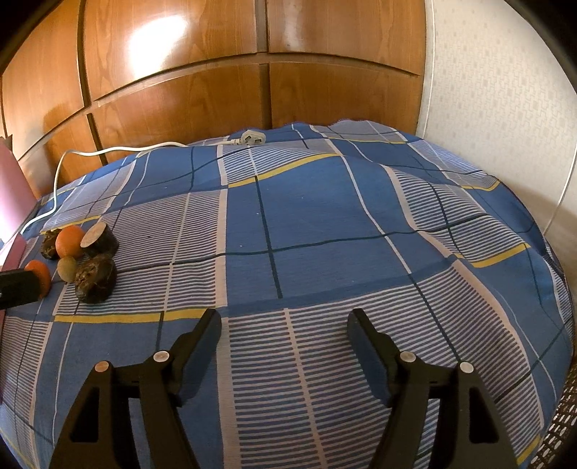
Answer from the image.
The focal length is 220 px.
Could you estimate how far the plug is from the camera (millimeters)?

293

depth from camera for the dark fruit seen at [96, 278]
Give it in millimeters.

117

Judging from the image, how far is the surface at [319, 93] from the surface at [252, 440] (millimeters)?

504

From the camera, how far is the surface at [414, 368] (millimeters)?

61

